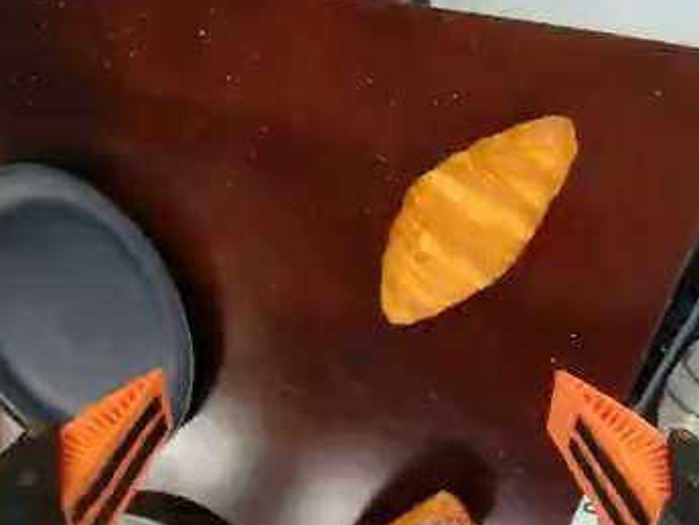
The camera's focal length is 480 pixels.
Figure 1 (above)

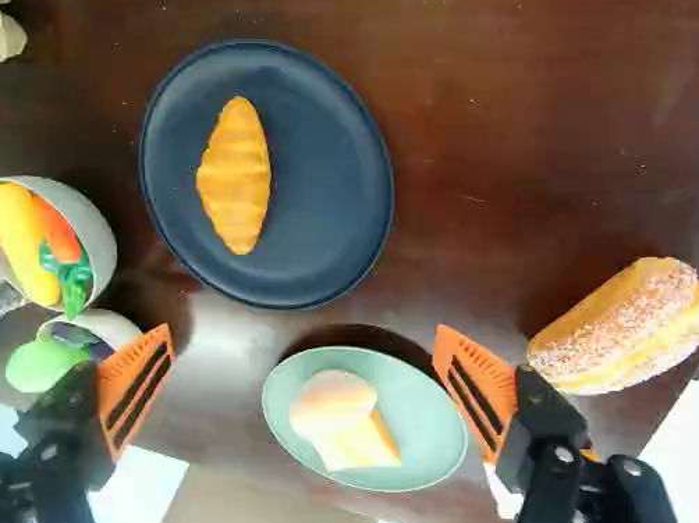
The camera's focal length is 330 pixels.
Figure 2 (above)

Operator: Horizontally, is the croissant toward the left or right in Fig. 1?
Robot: right
